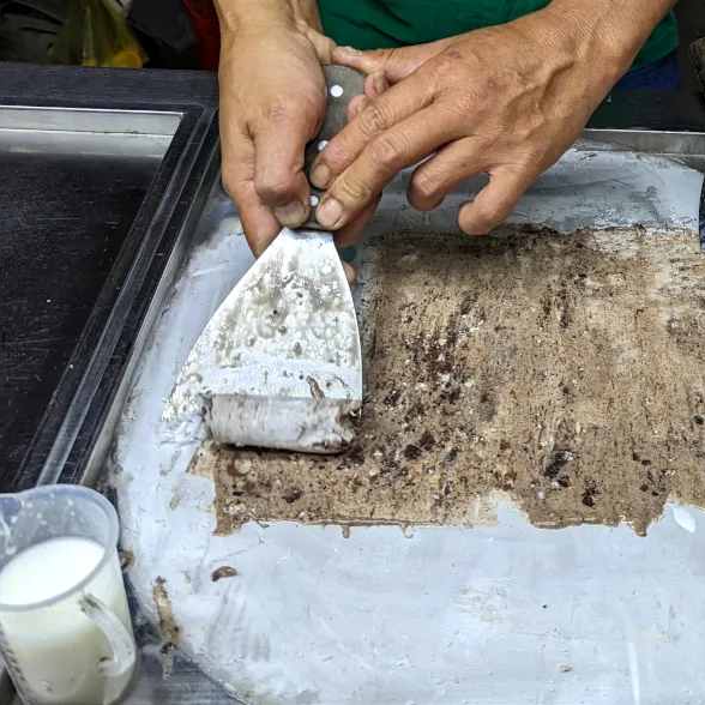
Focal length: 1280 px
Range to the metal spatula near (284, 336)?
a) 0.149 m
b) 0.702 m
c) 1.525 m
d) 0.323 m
b)
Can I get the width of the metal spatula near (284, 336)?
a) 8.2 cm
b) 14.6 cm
a)
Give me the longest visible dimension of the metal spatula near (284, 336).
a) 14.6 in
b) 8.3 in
b)
